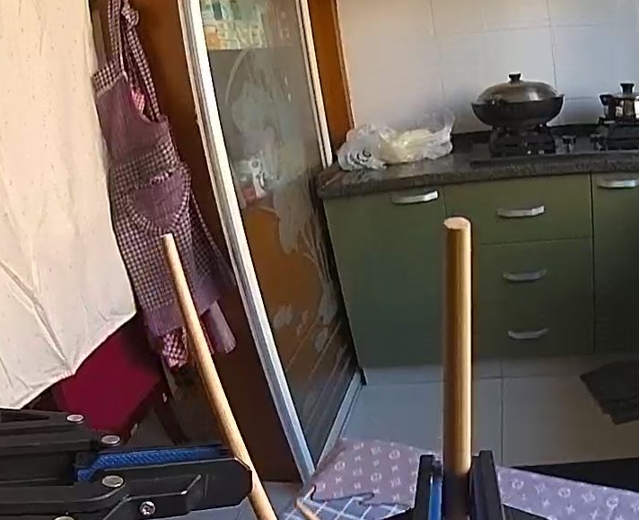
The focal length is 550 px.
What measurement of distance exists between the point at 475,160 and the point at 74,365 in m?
1.33

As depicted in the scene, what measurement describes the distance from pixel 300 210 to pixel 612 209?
0.98m

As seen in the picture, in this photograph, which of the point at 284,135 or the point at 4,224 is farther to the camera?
the point at 284,135

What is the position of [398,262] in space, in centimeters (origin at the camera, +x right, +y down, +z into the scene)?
(26.7, 0.9, 185.7)

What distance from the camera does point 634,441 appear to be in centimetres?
141.3

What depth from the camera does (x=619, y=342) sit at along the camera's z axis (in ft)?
5.62

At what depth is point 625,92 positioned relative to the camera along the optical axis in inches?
65.28

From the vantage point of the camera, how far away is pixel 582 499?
46.4cm

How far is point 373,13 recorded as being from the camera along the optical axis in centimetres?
208.2

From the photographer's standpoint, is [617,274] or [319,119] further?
[319,119]

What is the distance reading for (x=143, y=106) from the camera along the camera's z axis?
128.3 centimetres

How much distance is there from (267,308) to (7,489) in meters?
1.35

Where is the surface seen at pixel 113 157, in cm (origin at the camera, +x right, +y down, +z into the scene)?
(-53.1, -26.8, 132.9)

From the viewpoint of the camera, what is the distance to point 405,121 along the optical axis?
7.175 feet

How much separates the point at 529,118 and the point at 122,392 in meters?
1.52

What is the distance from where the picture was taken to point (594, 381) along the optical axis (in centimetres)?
171.7

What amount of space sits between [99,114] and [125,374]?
70.5 cm

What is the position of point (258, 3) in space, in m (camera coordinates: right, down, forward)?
(-0.218, -0.772, 1.542)

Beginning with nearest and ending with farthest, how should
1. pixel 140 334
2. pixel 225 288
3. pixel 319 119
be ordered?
pixel 225 288 → pixel 140 334 → pixel 319 119

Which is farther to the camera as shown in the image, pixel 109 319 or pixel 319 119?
pixel 319 119

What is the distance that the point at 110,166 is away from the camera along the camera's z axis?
1334 millimetres

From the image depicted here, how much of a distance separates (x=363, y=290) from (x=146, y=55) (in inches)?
42.86

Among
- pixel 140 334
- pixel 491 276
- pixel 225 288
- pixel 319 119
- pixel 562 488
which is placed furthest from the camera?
pixel 319 119
